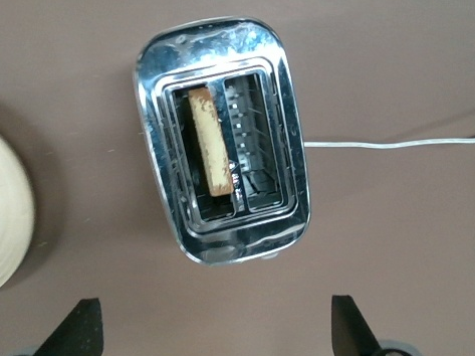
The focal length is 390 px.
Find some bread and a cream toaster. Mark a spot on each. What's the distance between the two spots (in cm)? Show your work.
Bread: pixel (209, 140), depth ≈ 37.9 cm
Cream toaster: pixel (221, 59), depth ≈ 36.8 cm
Difference across the image ≈ 7.6 cm
Depth difference = 37.9 - 36.8 = 1.1 cm
Total distance = √(difference across the image² + depth difference²) = √(7.6² + 1.1²) = 7.7 cm
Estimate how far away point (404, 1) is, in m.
0.563
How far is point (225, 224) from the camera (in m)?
0.411
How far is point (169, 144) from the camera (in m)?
0.384
